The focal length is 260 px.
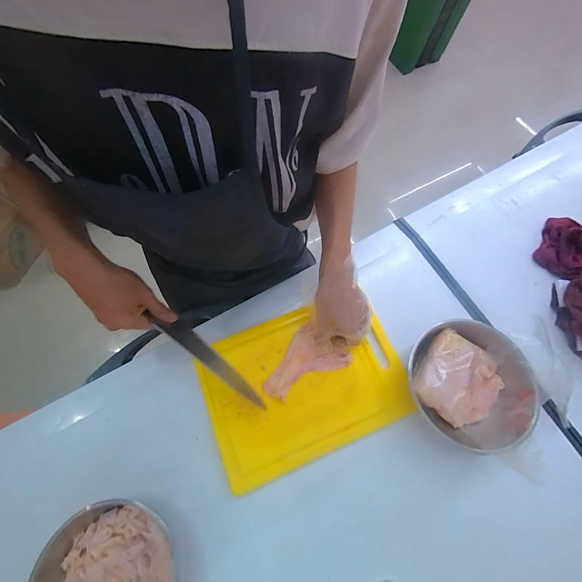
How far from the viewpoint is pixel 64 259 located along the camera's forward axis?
328mm

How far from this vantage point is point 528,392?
40.8cm

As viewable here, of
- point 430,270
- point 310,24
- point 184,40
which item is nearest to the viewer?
point 184,40

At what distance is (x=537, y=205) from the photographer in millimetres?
599

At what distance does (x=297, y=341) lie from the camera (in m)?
0.486

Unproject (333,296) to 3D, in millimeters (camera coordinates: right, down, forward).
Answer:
(68, 9, 411)

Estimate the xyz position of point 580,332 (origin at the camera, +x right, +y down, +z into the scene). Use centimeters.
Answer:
(54.8, 7.9, 49.2)

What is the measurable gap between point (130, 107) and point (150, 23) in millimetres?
58

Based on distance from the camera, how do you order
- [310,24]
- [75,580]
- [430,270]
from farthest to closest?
[430,270], [75,580], [310,24]

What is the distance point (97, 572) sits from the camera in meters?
0.347

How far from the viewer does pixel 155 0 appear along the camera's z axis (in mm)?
144

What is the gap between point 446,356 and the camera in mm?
441

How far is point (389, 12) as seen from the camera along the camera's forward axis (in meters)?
0.223

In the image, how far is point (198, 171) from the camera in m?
0.241

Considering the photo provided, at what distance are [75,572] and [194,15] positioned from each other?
0.633 metres

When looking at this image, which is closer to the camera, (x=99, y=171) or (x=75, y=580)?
(x=99, y=171)

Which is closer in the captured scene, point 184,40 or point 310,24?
point 184,40

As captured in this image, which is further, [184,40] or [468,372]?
[468,372]

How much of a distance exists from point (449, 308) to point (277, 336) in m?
0.352

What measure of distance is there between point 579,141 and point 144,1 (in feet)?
5.307

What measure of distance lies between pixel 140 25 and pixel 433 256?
0.572 m

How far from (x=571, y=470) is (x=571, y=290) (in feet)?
1.071

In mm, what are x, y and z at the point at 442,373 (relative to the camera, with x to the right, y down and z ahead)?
(252, 137, 432)
